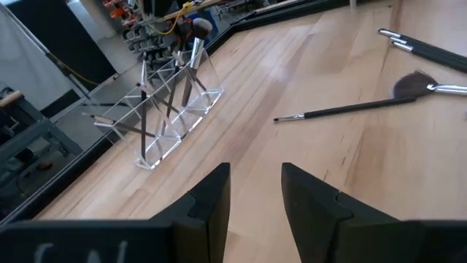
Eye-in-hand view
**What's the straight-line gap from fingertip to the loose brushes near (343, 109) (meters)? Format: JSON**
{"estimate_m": 0.180}

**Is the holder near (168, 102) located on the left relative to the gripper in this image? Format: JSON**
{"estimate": true}

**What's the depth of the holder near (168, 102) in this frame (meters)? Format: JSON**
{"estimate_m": 0.335}

